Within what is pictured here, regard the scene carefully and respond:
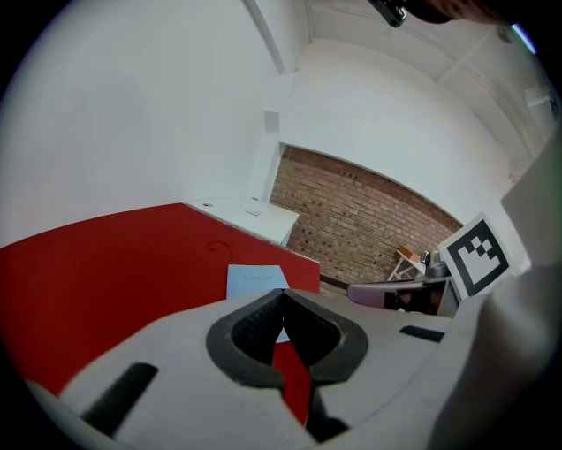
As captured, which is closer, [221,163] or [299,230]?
[221,163]

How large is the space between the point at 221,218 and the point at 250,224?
0.153m

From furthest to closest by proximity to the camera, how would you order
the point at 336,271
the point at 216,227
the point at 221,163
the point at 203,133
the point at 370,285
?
the point at 336,271 > the point at 221,163 > the point at 203,133 > the point at 216,227 > the point at 370,285

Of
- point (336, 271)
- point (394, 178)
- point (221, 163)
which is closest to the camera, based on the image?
point (221, 163)

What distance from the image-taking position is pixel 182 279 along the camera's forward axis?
0.255 m

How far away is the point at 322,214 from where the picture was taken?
1495 millimetres

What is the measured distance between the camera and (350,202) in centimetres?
138.0

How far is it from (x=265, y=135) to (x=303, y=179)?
2.071 feet

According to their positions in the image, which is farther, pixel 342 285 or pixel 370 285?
pixel 342 285

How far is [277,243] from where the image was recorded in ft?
1.960

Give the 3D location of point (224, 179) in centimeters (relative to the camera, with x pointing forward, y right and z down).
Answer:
(95.2, -43.8, -34.7)

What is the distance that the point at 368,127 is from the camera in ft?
3.338

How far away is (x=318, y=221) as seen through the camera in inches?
60.02

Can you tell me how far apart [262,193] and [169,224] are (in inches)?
41.40

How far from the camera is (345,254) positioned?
4.962 feet

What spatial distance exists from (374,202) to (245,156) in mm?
1426

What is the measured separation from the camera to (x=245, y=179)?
49.12 inches

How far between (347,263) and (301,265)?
4.390 ft

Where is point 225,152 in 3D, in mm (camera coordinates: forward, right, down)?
(850, -397, -522)

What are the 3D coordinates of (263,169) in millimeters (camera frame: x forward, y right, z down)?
(1333, -181, -586)

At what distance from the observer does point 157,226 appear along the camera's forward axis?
38.7 centimetres

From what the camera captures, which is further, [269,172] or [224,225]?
[269,172]

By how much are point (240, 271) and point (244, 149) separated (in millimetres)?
1064
